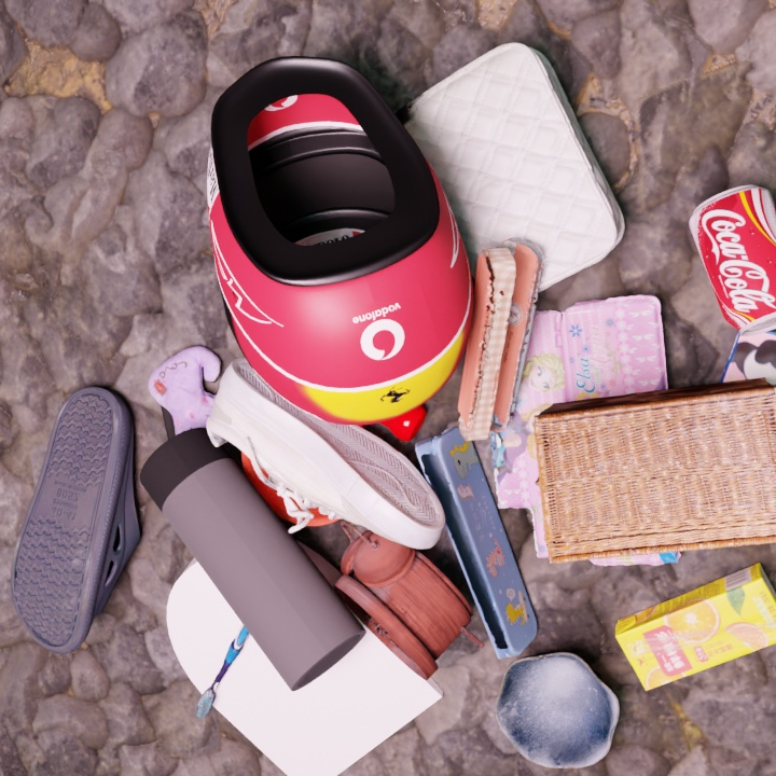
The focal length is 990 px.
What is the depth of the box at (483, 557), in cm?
88.7
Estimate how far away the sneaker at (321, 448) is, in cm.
86.8
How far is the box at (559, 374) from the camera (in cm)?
85.8
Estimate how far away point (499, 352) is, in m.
0.796
